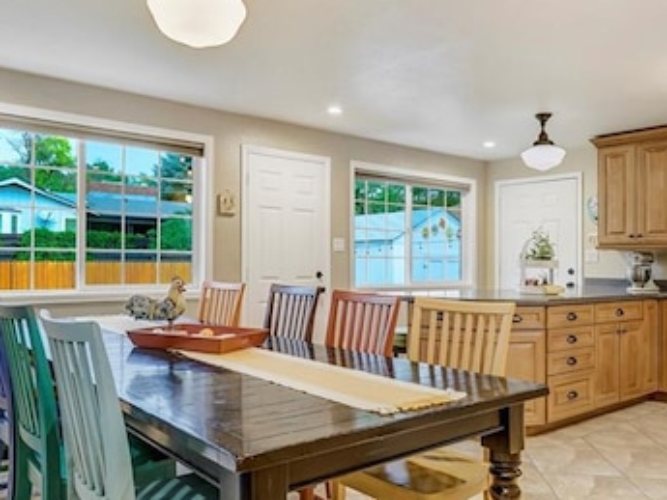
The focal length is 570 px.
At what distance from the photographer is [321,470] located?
1237 millimetres

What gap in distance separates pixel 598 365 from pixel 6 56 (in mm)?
4498

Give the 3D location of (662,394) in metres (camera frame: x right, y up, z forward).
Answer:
(2.78, -1.24, 4.83)

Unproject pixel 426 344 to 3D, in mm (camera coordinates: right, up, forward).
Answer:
(386, -399, 2371)

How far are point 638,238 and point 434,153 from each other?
2.28 metres

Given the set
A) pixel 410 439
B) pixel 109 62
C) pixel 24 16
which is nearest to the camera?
pixel 410 439

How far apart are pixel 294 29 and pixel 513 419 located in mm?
2370

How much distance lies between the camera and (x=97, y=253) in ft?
13.5

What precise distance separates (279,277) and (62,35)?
2557 mm

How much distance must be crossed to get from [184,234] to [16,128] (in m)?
1.40

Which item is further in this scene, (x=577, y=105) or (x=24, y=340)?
(x=577, y=105)

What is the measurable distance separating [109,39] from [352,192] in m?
2.88

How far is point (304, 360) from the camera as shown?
2.09m

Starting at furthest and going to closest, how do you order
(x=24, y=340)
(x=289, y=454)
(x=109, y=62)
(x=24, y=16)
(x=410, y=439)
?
(x=109, y=62)
(x=24, y=16)
(x=24, y=340)
(x=410, y=439)
(x=289, y=454)

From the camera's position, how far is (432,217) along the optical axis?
6629 mm

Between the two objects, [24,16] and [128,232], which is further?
[128,232]

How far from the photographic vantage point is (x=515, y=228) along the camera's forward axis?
665 cm

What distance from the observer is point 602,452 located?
135 inches

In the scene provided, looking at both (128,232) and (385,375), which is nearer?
(385,375)

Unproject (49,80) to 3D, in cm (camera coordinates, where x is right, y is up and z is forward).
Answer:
(-193, 115, 386)

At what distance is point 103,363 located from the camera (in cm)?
117

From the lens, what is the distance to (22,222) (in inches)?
150

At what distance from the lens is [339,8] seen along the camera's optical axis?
288 centimetres
